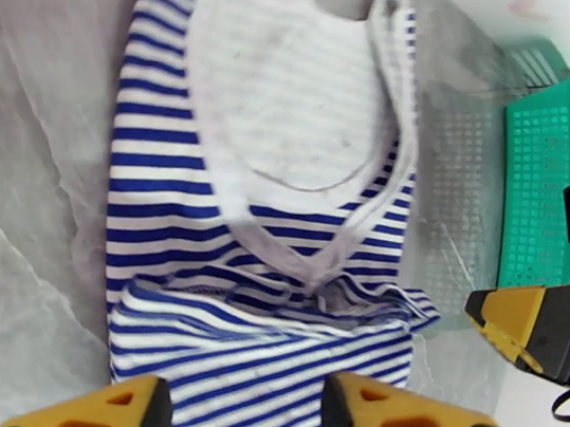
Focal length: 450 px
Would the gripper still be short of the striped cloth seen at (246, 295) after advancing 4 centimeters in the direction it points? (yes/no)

Yes.

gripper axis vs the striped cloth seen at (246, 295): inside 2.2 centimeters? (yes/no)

No.

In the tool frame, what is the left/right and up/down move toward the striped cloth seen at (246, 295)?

Left: 0.3 centimeters, then down: 5.5 centimeters.

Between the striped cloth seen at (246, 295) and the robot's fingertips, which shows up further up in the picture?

The striped cloth seen at (246, 295).

